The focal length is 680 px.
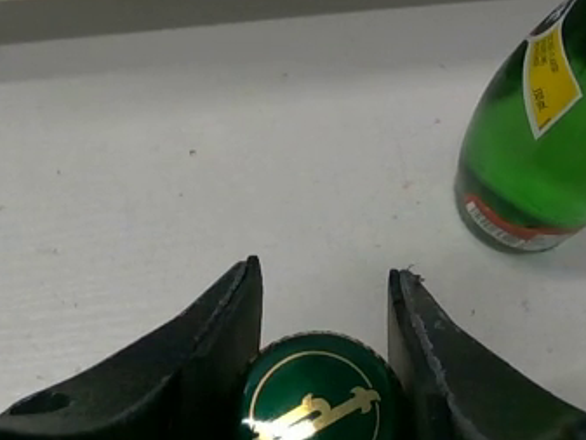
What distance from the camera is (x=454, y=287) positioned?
0.994ft

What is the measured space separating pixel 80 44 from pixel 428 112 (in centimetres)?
18.0

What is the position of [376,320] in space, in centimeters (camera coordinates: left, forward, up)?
(-1.3, 10.8, -1.6)

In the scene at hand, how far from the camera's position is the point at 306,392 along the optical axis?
3.92 inches

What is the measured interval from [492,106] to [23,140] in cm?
21.5

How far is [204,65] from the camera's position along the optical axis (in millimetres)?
351

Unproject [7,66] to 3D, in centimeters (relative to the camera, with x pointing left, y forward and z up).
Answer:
(14.0, 34.6, 7.6)

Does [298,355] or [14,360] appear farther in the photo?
[14,360]

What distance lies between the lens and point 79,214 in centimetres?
31.3

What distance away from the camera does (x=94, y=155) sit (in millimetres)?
326

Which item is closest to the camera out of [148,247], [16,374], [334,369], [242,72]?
[334,369]

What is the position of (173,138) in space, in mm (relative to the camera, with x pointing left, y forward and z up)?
(57, 332, 39)

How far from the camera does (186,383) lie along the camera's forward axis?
8.8 centimetres

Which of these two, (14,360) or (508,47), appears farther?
(508,47)

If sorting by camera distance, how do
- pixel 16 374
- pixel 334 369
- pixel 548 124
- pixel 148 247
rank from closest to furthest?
pixel 334 369 → pixel 548 124 → pixel 16 374 → pixel 148 247

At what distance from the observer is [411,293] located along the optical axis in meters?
0.127

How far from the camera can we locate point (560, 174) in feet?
0.783

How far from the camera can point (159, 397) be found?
8.0 cm

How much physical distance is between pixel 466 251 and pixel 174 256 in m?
0.132

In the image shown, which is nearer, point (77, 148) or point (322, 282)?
point (322, 282)

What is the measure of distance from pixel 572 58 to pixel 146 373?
0.579ft

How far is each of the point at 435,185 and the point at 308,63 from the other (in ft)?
0.306

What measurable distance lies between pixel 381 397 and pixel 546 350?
0.782ft
